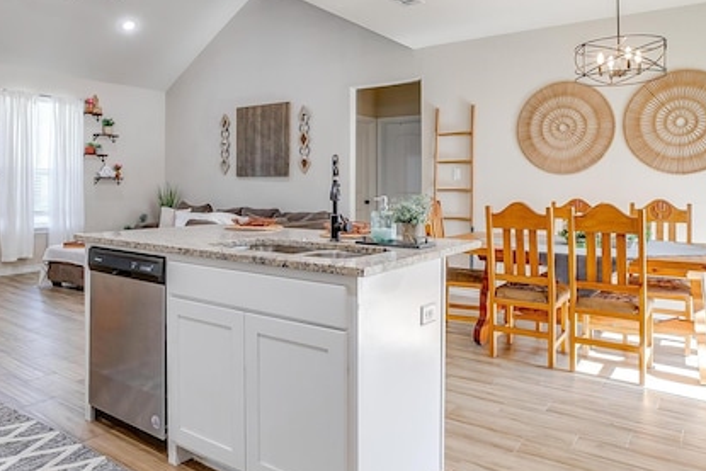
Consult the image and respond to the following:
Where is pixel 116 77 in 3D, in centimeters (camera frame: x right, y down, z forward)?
(-340, -227, 719)

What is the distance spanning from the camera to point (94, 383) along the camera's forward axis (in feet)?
8.47

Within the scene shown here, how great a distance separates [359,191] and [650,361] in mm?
4453

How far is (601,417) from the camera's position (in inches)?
111

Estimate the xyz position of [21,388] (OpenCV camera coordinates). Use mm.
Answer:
(-1918, 875, 3027)

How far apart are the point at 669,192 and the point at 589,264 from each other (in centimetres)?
176

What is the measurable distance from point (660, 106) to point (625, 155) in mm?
479

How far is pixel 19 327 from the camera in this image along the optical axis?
13.9 ft

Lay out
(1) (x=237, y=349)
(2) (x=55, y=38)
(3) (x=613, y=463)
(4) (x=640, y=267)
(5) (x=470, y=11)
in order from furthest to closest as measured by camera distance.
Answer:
(2) (x=55, y=38) > (5) (x=470, y=11) > (4) (x=640, y=267) > (3) (x=613, y=463) > (1) (x=237, y=349)

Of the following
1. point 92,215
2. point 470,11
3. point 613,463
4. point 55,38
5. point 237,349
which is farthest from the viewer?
point 92,215

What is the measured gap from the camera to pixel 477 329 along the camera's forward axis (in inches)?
159

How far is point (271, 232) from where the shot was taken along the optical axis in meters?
2.73

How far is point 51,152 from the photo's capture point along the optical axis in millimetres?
6615

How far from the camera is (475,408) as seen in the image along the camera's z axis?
9.49ft

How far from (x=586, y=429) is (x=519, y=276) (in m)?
1.09

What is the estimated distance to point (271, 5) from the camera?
21.8 feet

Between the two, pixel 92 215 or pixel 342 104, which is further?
pixel 92 215

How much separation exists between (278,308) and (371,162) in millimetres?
5944

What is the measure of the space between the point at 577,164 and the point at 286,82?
3669 mm

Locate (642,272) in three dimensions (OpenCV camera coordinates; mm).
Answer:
(1663, 204, 3133)

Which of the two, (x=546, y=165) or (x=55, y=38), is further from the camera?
(x=55, y=38)

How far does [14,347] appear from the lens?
3732 millimetres

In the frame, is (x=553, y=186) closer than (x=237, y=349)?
No
